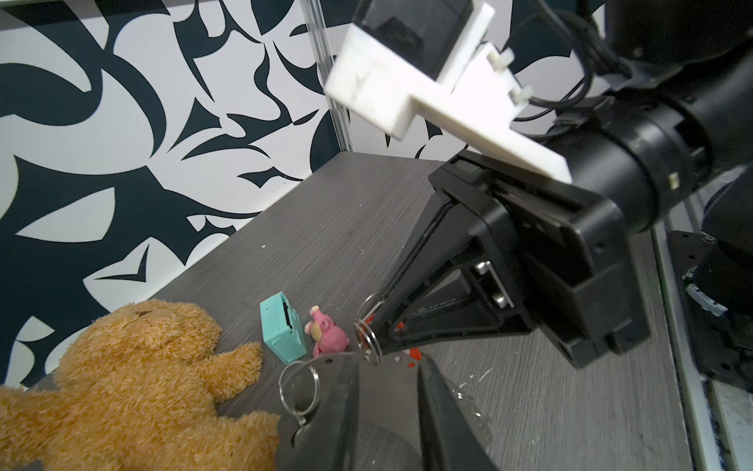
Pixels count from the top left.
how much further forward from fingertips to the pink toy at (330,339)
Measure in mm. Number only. 161
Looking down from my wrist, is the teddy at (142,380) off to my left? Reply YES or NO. YES.
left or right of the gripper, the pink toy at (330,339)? left
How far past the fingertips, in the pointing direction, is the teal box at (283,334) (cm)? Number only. 15.6
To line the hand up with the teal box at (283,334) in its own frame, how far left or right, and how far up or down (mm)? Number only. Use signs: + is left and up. [115, -152]
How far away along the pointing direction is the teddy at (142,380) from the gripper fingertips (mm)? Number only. 109
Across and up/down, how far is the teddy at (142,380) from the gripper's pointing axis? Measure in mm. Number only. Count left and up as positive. [238, -156]
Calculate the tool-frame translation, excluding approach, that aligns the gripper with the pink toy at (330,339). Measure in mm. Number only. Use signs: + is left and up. [63, -165]
